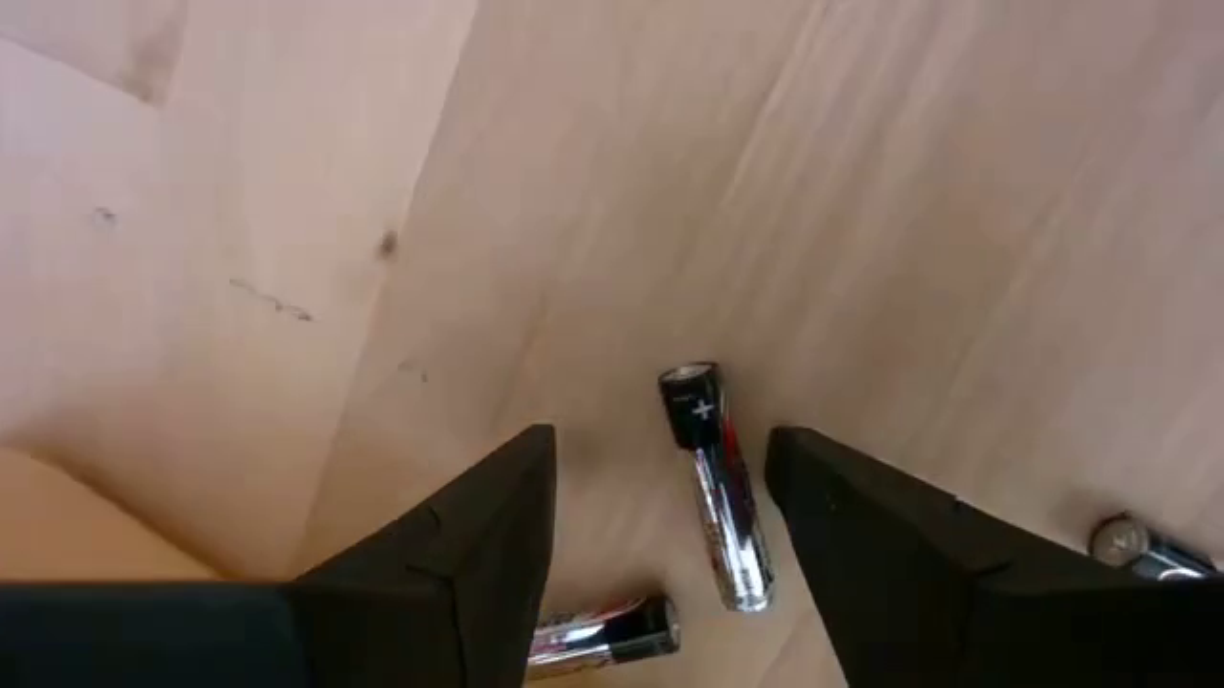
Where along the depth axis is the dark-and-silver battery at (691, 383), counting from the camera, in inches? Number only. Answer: 3.8
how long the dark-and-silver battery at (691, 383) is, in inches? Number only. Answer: 1.7
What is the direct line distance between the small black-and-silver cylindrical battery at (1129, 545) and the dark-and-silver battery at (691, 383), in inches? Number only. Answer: 2.9
